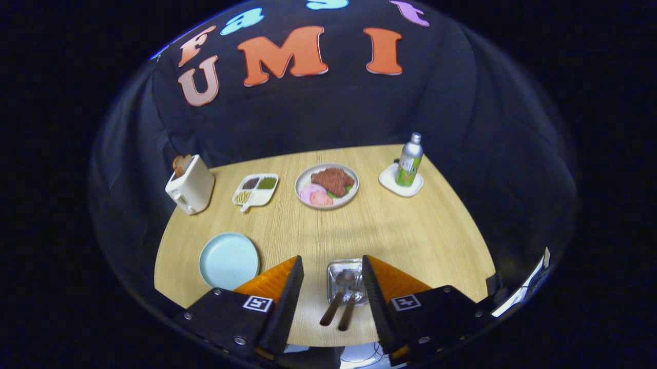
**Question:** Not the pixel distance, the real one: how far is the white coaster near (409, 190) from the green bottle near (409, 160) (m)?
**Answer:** 0.129 m

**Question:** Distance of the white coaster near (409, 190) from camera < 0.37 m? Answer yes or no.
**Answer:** no

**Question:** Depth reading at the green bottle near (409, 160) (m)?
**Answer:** 0.415 m

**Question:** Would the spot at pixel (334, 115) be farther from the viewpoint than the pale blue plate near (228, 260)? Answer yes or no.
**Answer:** yes

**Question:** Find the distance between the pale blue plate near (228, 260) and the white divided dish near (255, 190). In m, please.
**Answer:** 0.314 m

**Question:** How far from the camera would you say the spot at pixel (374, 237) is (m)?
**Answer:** 0.403 m

